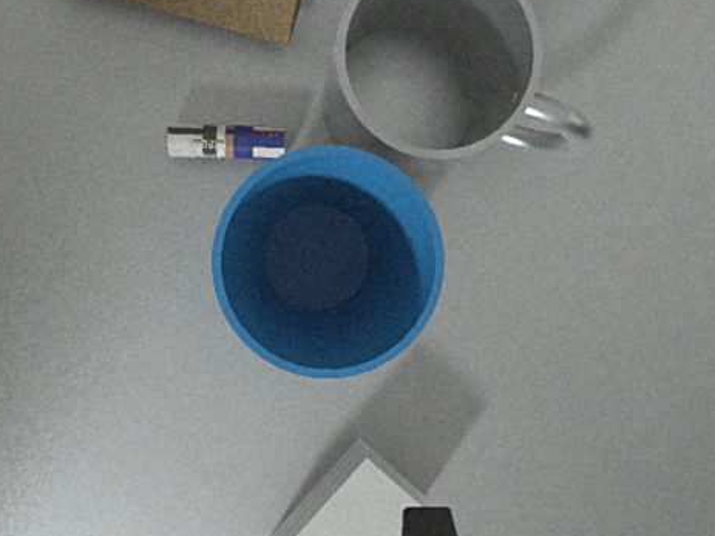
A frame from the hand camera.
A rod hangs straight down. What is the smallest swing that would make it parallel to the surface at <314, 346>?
about 7°

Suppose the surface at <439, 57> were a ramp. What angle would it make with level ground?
about 0°

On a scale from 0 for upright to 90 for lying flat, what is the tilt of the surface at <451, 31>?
about 0°

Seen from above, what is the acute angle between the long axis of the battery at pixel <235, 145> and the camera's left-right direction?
about 2°

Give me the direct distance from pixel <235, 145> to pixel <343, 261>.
about 6.9 cm

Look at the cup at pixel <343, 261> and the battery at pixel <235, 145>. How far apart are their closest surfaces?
about 1.7 cm

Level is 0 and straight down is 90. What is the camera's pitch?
about 84°

